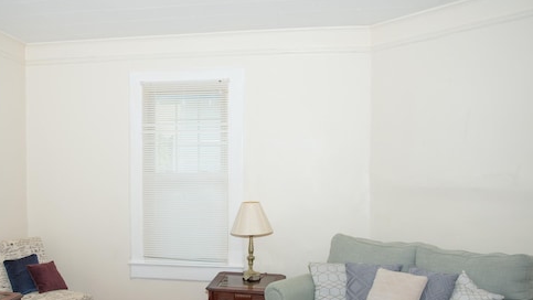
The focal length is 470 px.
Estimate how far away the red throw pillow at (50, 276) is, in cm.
421.1
